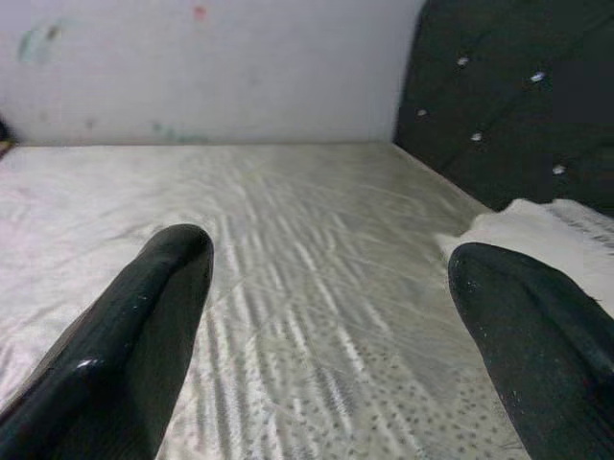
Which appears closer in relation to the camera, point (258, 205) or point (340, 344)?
point (340, 344)

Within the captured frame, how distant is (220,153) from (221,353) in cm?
81.7

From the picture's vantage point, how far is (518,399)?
3.04 inches

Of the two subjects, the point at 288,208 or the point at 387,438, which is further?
the point at 288,208

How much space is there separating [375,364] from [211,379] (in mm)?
240

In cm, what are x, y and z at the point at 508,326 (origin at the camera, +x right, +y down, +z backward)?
(4.1, 2.0, -8.0)

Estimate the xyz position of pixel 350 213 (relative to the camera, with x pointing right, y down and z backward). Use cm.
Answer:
(10.6, -3.9, -99.4)

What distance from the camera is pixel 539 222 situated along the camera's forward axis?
2.409 feet

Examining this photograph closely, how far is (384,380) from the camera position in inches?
22.07

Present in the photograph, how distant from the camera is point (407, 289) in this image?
0.753 meters

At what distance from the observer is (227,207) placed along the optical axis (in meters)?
0.949

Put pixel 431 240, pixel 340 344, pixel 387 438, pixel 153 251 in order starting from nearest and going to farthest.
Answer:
pixel 153 251
pixel 387 438
pixel 340 344
pixel 431 240

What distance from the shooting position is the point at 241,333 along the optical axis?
61.0 centimetres

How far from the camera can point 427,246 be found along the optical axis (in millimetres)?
898

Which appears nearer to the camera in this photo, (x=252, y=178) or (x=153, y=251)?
(x=153, y=251)

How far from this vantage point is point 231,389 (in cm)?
52.1

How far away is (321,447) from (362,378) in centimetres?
12.2

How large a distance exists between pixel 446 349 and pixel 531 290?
61.3 cm

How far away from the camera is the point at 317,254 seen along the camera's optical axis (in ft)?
2.692

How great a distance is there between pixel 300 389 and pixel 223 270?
29.2 cm

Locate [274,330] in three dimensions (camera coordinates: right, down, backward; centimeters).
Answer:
(-5.5, 16.3, -62.1)

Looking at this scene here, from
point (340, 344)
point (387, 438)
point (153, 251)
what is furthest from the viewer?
point (340, 344)

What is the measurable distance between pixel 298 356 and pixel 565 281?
0.543 m
